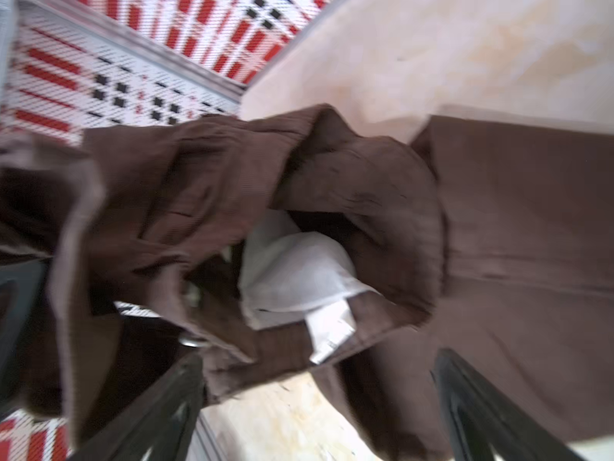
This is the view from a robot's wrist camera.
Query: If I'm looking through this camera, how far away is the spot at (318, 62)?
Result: roughly 399 millimeters
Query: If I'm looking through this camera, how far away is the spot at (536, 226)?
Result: roughly 155 millimeters
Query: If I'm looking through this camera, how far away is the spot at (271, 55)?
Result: roughly 568 millimeters
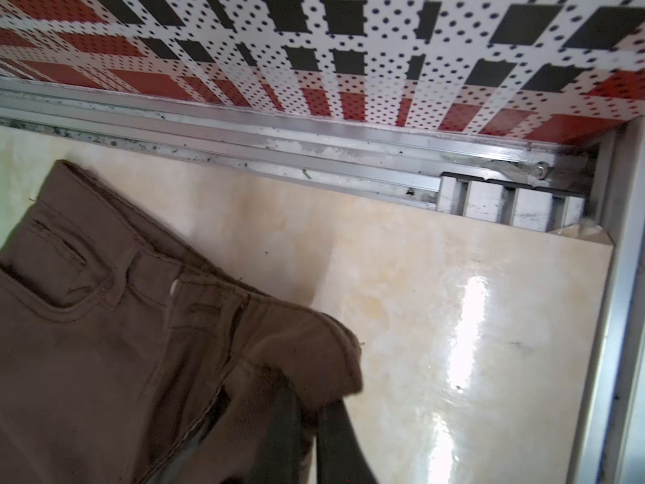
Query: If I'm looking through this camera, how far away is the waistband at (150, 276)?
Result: roughly 196 millimeters
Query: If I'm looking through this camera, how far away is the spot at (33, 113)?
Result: roughly 267 millimeters
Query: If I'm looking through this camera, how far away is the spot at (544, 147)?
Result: roughly 216 millimeters
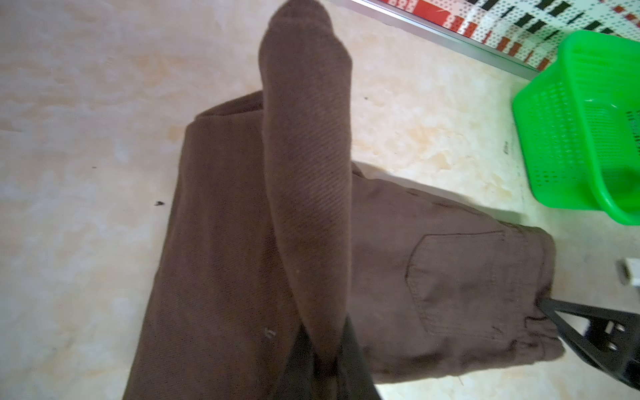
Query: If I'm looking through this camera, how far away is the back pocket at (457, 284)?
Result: roughly 284 millimeters
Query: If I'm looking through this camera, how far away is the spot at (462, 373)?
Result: roughly 262 millimeters
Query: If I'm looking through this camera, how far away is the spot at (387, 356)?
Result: roughly 249 millimeters
